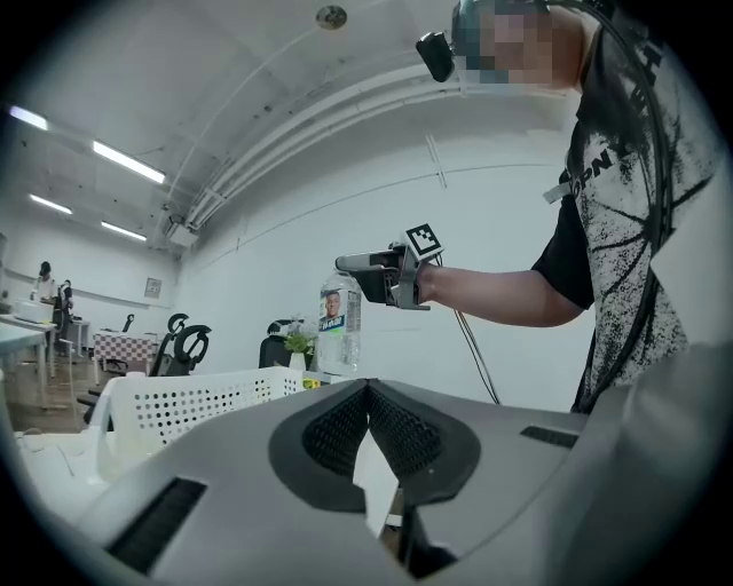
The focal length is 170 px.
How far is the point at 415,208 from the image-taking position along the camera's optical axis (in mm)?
1127

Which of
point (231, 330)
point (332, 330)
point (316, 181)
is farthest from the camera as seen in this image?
point (231, 330)

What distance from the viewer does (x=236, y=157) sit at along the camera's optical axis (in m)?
1.75

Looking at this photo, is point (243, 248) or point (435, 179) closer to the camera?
point (435, 179)

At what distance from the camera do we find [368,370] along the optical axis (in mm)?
1057

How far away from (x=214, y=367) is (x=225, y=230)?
2243mm

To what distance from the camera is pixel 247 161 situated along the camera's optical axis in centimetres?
152.1

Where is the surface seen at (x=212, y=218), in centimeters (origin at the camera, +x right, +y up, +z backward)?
(-345.8, 172.8, -296.2)

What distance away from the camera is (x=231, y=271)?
2.02 m

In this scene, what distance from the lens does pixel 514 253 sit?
0.83 metres

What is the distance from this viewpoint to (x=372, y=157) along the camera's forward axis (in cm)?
137.3

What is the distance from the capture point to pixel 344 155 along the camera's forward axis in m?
1.53

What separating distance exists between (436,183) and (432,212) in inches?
10.32

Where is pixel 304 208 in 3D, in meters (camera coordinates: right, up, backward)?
(-0.621, 0.865, -1.590)

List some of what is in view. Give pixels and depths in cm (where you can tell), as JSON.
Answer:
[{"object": "basket", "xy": [189, 408]}, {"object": "bottle", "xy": [340, 326], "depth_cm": 27.0}]

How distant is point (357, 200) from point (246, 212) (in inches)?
77.22

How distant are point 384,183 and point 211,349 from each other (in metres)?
3.12

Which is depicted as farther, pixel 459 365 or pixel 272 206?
pixel 272 206
